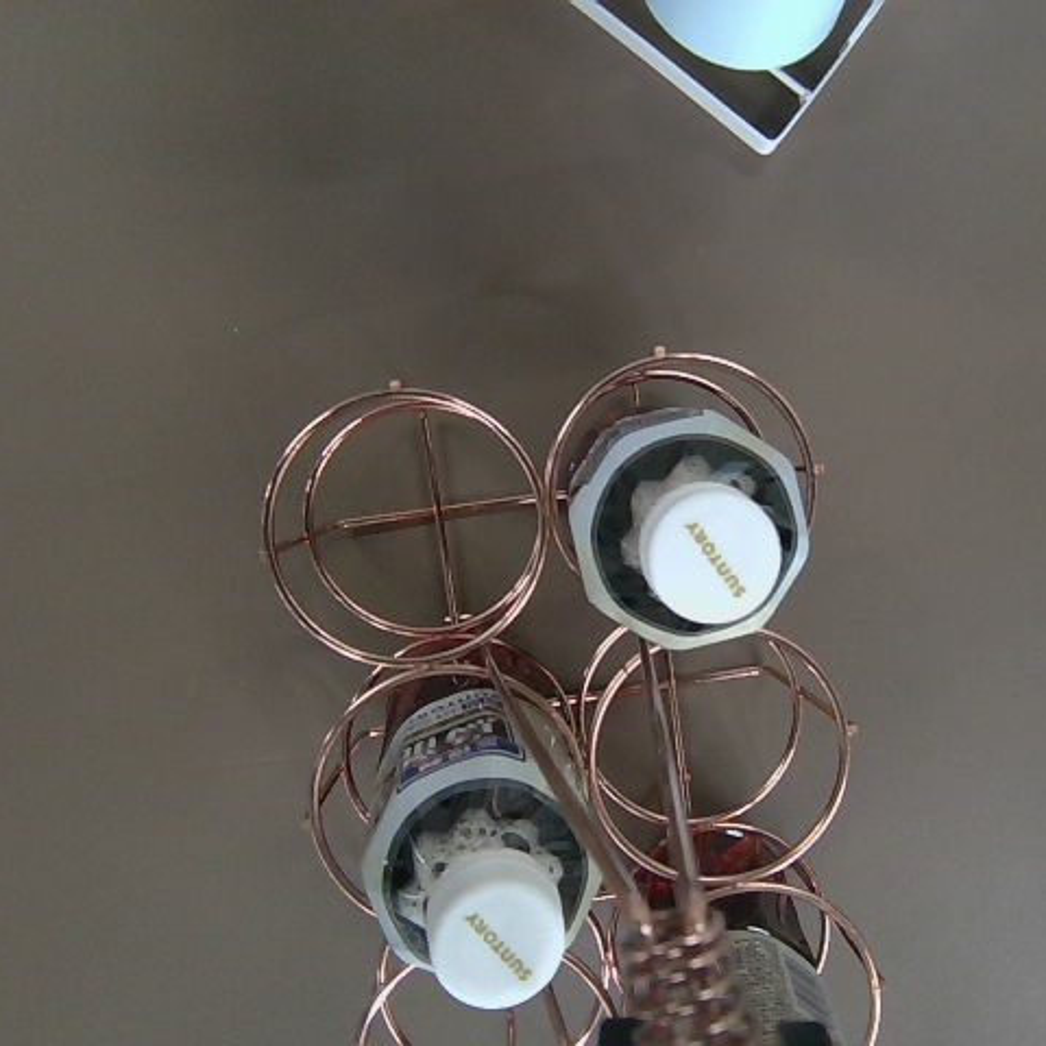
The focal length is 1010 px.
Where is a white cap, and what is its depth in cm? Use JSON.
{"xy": [493, 905], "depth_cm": 25.0}
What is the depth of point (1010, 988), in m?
0.465
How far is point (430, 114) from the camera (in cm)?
41.9
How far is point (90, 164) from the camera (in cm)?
40.8
